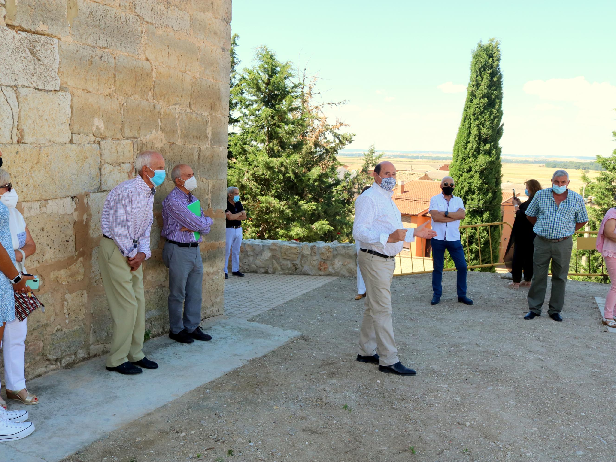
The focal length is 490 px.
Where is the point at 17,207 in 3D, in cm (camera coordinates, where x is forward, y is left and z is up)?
(358, 213, 17)

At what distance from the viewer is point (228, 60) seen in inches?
220

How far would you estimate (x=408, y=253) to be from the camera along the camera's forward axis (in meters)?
37.2

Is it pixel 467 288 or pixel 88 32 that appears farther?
pixel 467 288

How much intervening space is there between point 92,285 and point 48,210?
78 cm

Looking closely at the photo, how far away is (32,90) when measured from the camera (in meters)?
3.59

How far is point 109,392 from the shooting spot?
12.1ft

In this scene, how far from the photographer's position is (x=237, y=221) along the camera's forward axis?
28.3 ft

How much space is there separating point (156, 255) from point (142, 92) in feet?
5.16

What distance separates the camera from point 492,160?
66.6 ft

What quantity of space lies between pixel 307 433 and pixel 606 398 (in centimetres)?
252

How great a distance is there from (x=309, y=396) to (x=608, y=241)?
4234mm

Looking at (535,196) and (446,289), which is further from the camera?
(446,289)

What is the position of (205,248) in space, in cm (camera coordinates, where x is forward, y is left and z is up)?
(553, 116, -20)

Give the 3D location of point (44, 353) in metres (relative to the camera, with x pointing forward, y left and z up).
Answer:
(3.86, 2.09, -0.97)

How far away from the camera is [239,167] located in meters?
22.8

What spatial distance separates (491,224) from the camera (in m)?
8.48

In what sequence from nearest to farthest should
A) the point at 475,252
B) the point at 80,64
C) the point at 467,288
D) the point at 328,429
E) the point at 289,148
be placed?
the point at 328,429, the point at 80,64, the point at 467,288, the point at 475,252, the point at 289,148

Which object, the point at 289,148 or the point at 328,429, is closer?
the point at 328,429

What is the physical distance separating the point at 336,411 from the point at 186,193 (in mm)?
2498

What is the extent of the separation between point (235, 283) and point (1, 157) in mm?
5573

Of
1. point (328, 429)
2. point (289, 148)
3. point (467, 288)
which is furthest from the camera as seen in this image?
point (289, 148)

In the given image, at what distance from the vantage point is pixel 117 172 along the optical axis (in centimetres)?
436
